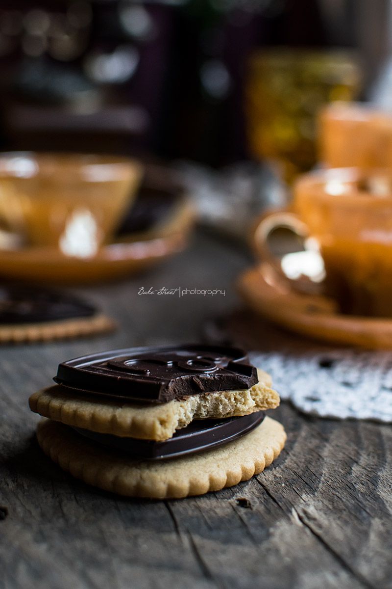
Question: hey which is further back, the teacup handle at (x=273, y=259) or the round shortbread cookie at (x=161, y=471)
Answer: teacup handle

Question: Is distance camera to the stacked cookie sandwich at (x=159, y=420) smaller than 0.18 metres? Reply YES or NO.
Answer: NO

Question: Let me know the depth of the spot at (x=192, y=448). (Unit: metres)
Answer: 0.274

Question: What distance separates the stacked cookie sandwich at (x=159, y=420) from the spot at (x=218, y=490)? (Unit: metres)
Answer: 0.027

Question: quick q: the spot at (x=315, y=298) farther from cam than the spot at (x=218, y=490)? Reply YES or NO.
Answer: YES

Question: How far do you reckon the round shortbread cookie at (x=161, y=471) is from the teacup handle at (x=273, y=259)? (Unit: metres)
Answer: 0.165

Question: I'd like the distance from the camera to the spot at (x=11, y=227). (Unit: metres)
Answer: 0.502

